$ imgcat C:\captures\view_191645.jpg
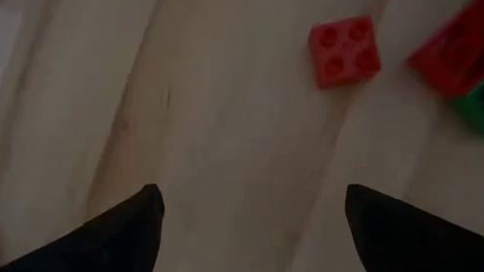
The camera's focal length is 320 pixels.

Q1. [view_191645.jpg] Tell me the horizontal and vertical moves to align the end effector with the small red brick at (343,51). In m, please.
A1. 0.052 to the right, 0.044 up

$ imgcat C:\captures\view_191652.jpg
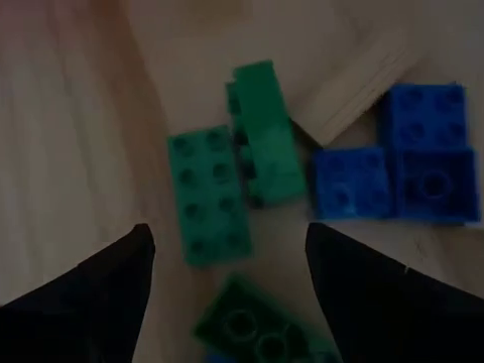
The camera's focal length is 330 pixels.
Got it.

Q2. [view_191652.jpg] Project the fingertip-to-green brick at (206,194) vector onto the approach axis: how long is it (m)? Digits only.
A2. 0.042

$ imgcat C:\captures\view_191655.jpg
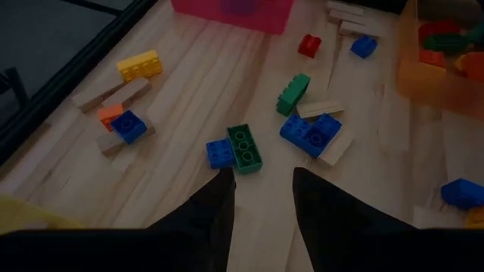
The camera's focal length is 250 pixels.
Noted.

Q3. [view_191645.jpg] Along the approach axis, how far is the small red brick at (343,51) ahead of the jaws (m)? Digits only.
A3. 0.082

